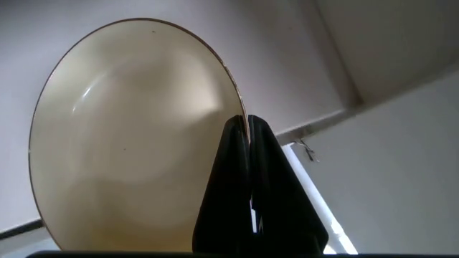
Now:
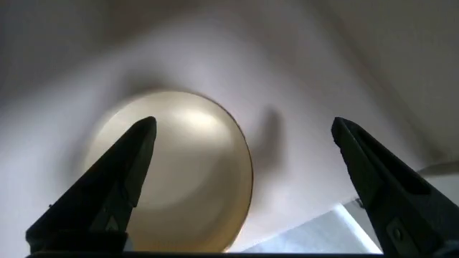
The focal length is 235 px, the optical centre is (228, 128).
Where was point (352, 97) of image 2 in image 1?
[296, 45]
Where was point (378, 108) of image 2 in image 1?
[316, 58]
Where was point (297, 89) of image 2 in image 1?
[249, 32]
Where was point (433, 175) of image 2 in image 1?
[350, 119]
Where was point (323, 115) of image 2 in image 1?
[268, 58]
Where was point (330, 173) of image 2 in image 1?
[267, 111]
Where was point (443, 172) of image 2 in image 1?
[357, 116]
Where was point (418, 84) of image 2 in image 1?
[351, 39]
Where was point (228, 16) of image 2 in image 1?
out of view
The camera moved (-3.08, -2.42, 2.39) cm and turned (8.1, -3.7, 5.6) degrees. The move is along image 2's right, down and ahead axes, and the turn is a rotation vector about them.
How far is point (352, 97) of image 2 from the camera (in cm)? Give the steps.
In image 1: (296, 45)
Lens distortion: small
Without the rotation = (296, 45) rotated by (-8.1, 3.7, -5.6) degrees = (303, 73)
Parallax in x = 303 − 352 = -49 px
Pixels from centre = 303 − 228 = 75 px
Depth = (focal length × move right − pixels from centre × move ahead) / parallax = (235 × (-3.08) − 75 × 2.39) / (-49) = (-723.8 − 179.25) / (-49) = -903.05 / (-49) = 18.4 cm
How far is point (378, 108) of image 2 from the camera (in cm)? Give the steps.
In image 1: (316, 58)
Lens distortion: small
Without the rotation = (316, 58) rotated by (-8.1, 3.7, -5.6) degrees = (325, 83)
Parallax in x = 325 − 378 = -53 px
Pixels from centre = 325 − 228 = 97 px
Depth = (focal length × move right − pixels from centre × move ahead) / parallax = (235 × (-3.08) − 97 × 2.39) / (-53) = (-723.8 − 231.83) / (-53) = -955.63 / (-53) = 18.0 cm
